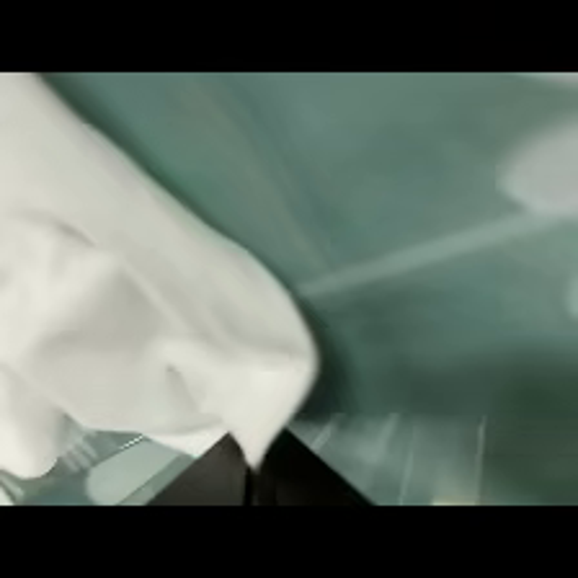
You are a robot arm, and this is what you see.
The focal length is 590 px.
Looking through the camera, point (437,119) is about 0.107 metres away.
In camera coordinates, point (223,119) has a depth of 0.135 metres.
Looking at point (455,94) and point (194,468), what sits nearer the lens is point (455,94).
